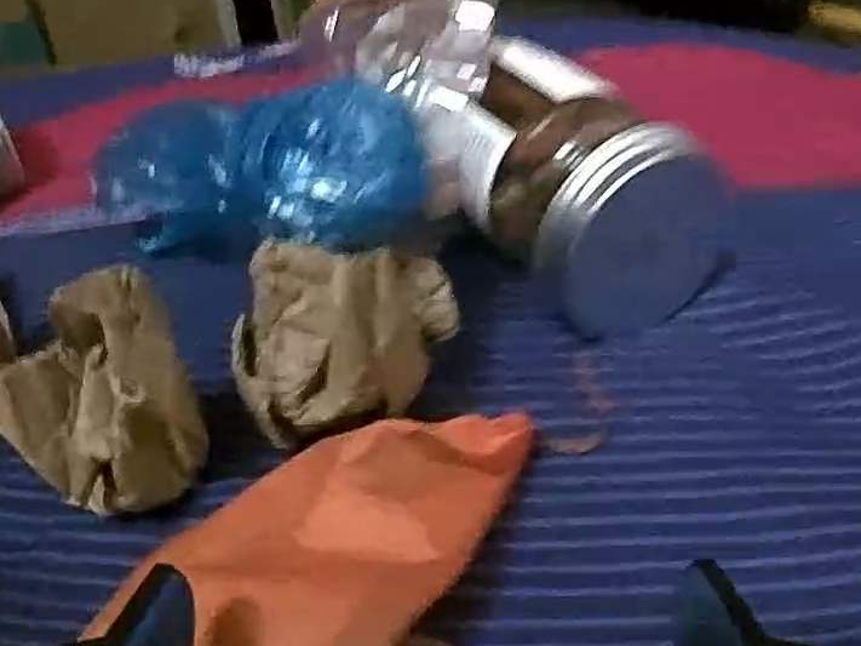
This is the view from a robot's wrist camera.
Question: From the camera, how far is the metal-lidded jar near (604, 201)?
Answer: 16.4 centimetres

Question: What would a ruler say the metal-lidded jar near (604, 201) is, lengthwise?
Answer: 8.2 centimetres

